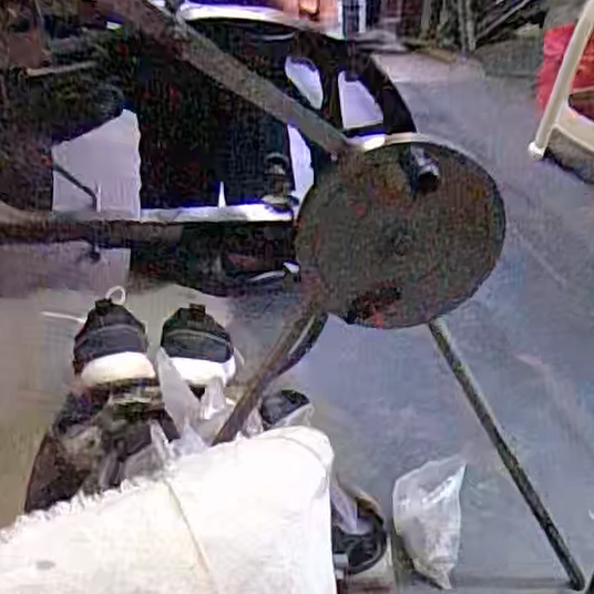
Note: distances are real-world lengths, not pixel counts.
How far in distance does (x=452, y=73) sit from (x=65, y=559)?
1551 millimetres

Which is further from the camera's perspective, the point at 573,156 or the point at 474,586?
the point at 573,156

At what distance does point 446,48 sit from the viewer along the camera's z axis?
1.934 m

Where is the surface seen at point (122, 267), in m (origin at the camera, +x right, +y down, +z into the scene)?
(-0.233, -0.038, 1.057)

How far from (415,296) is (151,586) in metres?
0.354

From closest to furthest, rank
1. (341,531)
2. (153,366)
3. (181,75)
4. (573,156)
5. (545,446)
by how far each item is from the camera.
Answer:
(181,75), (341,531), (153,366), (545,446), (573,156)

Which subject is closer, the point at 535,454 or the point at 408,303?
the point at 408,303

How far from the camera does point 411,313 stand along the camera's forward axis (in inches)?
25.76

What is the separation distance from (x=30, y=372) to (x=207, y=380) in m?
0.223

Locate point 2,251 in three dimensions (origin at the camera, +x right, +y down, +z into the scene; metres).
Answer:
(-0.397, -0.061, 1.079)

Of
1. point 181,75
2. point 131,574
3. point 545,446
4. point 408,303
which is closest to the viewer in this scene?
point 131,574

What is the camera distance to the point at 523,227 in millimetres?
1323

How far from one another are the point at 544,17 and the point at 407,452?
1.427m

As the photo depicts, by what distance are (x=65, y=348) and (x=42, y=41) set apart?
0.465 metres

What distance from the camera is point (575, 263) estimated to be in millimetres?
1317

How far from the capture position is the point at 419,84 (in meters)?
1.738

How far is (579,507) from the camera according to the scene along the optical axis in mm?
897

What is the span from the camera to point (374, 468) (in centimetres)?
96.9

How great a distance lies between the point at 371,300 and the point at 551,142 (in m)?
1.039

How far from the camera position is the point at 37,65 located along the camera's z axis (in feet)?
1.784

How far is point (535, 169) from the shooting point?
150.7 centimetres

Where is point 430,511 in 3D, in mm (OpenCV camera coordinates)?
(144, 232, 821)

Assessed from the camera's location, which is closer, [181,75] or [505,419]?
[181,75]
